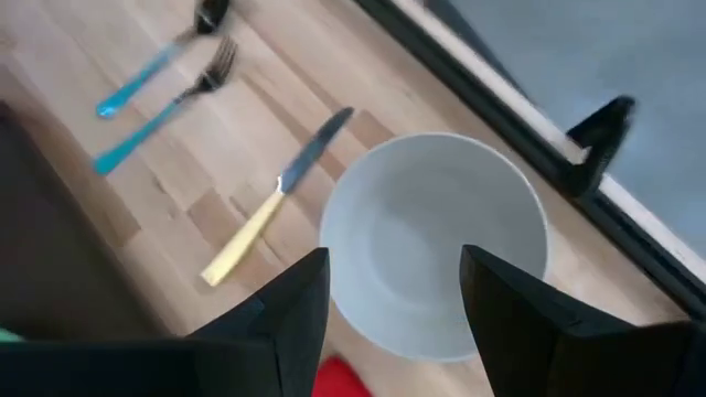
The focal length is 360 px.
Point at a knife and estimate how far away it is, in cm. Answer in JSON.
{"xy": [236, 248], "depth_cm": 32.9}
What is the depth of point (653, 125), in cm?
110.9
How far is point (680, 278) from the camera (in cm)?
27.7
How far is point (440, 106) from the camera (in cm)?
33.2
